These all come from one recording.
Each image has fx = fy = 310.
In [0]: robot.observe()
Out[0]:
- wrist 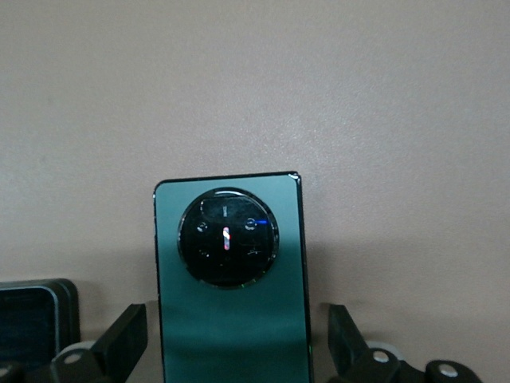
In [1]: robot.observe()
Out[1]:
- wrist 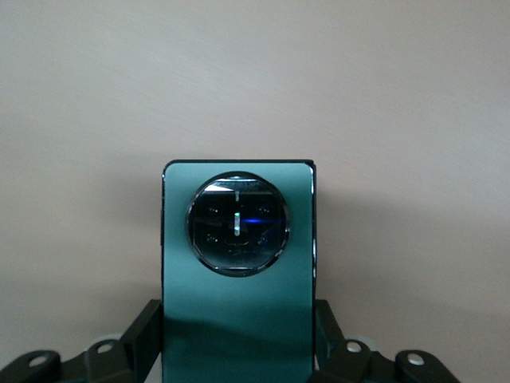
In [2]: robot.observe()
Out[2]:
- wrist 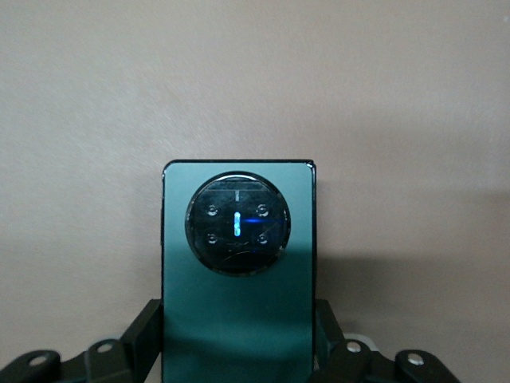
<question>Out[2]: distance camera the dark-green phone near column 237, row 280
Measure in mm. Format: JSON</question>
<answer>{"value_mm": 135}</answer>
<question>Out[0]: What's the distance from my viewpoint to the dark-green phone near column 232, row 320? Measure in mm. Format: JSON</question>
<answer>{"value_mm": 139}</answer>
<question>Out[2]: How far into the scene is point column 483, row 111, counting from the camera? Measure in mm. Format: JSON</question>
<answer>{"value_mm": 188}</answer>
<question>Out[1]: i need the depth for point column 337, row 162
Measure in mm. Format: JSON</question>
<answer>{"value_mm": 201}</answer>
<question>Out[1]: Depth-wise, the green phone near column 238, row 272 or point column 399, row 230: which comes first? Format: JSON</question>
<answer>{"value": "green phone near column 238, row 272"}</answer>
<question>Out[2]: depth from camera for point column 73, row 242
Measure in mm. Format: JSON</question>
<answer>{"value_mm": 171}</answer>
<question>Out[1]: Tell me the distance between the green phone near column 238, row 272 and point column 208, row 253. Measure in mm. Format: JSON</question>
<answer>{"value_mm": 15}</answer>
